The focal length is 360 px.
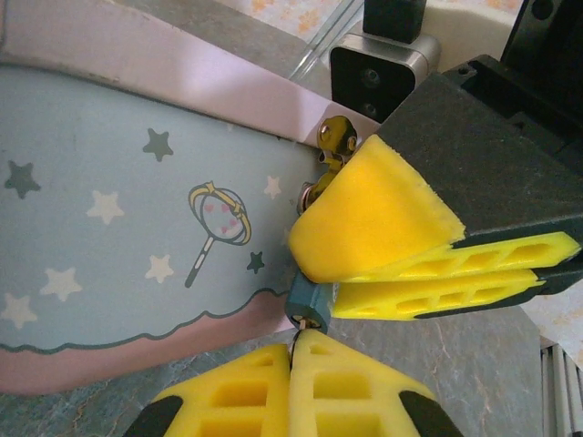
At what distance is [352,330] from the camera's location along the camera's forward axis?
282 millimetres

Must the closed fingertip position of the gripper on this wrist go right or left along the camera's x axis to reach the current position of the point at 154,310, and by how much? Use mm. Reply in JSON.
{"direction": "left", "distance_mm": 31}

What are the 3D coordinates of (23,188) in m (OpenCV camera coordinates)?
(-0.046, -0.006, 0.062)

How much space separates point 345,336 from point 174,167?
22.9 centimetres

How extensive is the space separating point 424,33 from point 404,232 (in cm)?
10.5

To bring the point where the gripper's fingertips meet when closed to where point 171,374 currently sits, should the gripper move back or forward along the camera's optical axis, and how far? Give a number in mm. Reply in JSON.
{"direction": "forward", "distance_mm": 80}

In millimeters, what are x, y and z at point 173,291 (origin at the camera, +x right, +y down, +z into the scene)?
(-26, 17, 83)

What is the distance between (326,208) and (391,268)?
21 millimetres

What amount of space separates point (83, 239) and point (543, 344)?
2.504 feet

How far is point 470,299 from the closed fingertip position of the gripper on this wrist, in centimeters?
5.9

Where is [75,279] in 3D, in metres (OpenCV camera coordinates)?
(-0.041, 0.012, 0.069)

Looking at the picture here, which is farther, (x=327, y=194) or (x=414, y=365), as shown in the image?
(x=414, y=365)

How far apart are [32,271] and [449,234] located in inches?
3.23

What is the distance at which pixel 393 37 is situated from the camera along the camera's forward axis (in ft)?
0.473

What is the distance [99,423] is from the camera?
0.473ft

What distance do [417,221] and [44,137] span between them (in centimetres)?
7.5

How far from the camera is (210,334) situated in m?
0.090

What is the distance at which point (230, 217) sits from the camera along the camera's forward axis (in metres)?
0.090

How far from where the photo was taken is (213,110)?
0.082 m

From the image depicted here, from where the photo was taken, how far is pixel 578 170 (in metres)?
0.084

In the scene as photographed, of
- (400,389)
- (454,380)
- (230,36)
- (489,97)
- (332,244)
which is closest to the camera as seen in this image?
(400,389)

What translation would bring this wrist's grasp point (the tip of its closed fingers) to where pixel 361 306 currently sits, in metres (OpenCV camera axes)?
(0.020, -0.009, 0.010)

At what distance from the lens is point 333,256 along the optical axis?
0.280 ft

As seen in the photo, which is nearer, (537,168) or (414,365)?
(537,168)

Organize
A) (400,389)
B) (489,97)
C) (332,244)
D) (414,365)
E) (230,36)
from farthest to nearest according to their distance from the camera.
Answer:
(230,36) > (414,365) > (489,97) > (332,244) > (400,389)

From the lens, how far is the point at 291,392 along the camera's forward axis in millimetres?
64

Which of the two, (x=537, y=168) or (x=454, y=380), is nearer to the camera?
(x=537, y=168)
